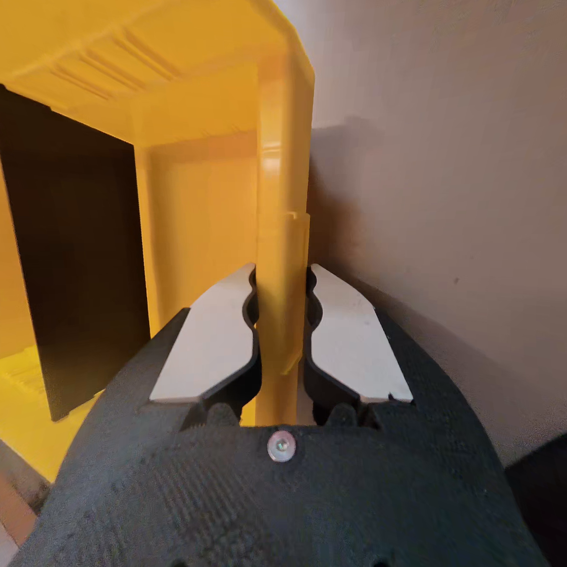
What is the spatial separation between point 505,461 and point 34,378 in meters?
0.354

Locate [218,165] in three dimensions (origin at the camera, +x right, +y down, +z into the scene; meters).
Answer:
(-0.043, -0.078, 0.156)

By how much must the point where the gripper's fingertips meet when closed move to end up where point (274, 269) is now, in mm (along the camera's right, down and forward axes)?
(-3, 3, -40)

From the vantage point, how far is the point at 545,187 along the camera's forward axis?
0.103 m

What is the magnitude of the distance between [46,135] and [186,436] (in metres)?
0.190

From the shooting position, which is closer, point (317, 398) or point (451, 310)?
point (317, 398)

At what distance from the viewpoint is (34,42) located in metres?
0.097

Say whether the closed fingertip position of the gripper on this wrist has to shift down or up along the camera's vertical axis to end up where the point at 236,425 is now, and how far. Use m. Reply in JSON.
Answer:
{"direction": "down", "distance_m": 0.042}

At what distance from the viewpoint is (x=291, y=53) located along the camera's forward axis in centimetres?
8.5

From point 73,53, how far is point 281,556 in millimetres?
176

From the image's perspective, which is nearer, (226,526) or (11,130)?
(226,526)

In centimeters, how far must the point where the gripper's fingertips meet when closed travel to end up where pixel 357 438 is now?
10.3

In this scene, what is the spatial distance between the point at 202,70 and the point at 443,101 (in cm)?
11.0

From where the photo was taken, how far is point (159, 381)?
0.066 m

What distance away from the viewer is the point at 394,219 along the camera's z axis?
0.424 ft

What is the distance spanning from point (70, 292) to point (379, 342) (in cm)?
19.9

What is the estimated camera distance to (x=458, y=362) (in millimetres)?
129

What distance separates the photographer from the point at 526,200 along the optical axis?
0.347ft

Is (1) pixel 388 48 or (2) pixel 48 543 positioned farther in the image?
(1) pixel 388 48

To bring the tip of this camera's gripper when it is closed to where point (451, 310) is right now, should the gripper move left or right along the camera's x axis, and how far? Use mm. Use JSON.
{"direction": "right", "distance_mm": 90}

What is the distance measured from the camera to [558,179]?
101mm

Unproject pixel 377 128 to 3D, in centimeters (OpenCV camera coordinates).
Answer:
(4.9, -8.1, 12.4)

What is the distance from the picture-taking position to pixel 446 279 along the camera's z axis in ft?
0.408

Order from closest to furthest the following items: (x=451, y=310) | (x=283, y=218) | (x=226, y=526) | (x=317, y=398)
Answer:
(x=226, y=526) → (x=317, y=398) → (x=283, y=218) → (x=451, y=310)

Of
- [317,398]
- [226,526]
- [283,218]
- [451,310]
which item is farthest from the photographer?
[451,310]

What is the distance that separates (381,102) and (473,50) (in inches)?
1.53

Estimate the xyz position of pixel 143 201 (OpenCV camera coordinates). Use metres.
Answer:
(-0.110, -0.065, 0.187)
